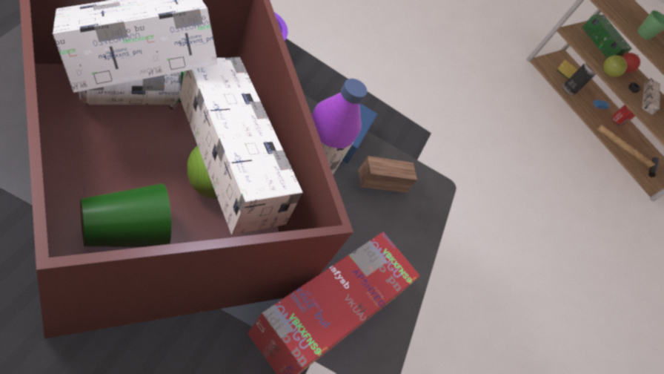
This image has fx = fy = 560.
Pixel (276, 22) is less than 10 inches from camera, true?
No.

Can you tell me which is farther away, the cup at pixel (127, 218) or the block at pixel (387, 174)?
The block.

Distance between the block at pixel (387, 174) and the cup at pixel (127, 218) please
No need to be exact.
Approximately 15 inches.

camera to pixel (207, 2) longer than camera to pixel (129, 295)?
Yes.

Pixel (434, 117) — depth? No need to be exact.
Approximately 78 inches.

